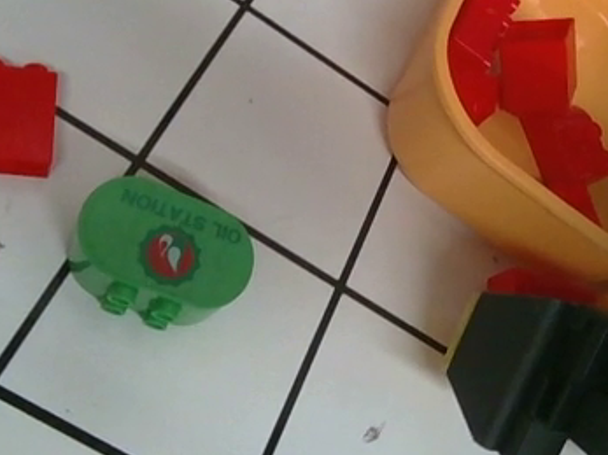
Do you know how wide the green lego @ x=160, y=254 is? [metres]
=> 0.06
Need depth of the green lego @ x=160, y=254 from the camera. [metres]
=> 0.24
